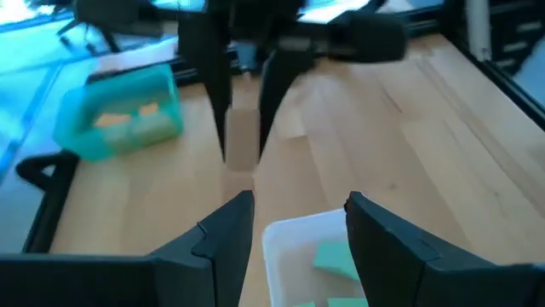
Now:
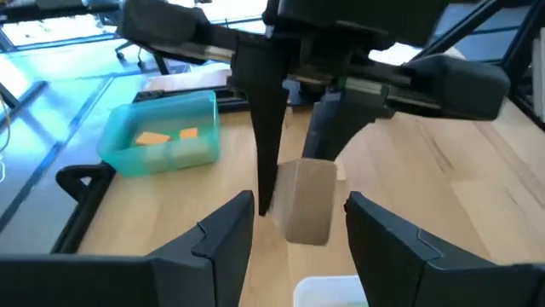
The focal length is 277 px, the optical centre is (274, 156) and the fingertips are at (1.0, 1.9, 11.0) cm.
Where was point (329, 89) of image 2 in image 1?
[269, 48]
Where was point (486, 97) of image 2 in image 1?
[389, 41]
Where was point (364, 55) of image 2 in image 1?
[288, 15]
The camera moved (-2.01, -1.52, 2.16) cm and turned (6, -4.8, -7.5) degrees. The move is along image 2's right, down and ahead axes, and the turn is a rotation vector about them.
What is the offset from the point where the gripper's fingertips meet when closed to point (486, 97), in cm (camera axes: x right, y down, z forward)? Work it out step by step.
In image 1: (389, 41)
Lens distortion: small
With the camera's turn undone = (389, 41) rotated by (-6, 4.8, 7.5) degrees = (425, 87)
Parallax in x = 425 - 486 = -61 px
Pixels from centre = 425 - 274 = 151 px
Depth = (focal length * move right - pixels from centre * move ahead) / parallax = (277 * (-2.01) - 151 * 2.16) / (-61) = (-556.77 - 326.16) / (-61) = -882.93 / (-61) = 14.5 cm
Right of the camera: about 11.3 cm
Down from the camera: about -3.1 cm
Offset = (right, down, depth) - fingertips = (11.3, -3.1, 14.5) - (1.0, 1.9, 11.0) = (10.3, -5.0, 3.5) cm
Between the fingers? no
